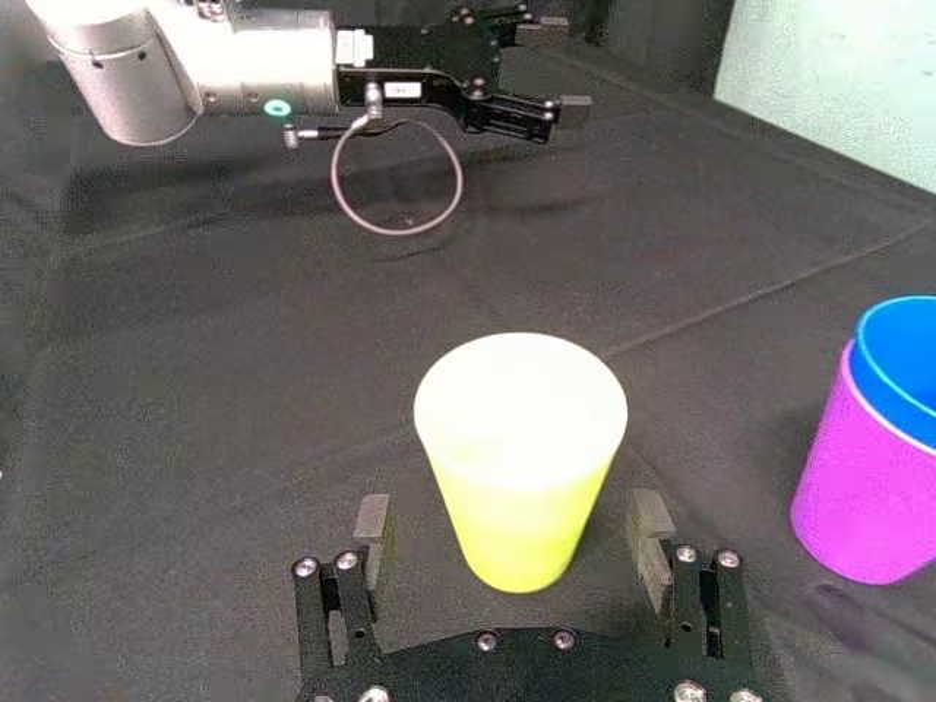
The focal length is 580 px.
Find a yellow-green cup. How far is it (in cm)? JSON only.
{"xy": [547, 408], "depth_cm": 20.1}
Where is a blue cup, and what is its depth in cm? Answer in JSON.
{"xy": [895, 340], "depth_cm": 19.3}
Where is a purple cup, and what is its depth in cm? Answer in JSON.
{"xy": [863, 512], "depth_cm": 18.8}
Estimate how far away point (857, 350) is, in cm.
17.4
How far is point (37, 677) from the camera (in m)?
0.199
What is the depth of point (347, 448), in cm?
26.8
